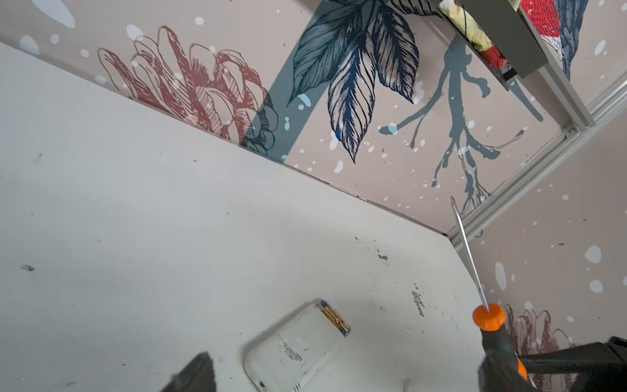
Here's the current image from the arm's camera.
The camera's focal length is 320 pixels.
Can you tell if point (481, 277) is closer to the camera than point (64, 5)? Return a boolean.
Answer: false
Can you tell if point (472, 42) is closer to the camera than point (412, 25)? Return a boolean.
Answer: true
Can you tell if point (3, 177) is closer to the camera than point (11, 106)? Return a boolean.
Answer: true
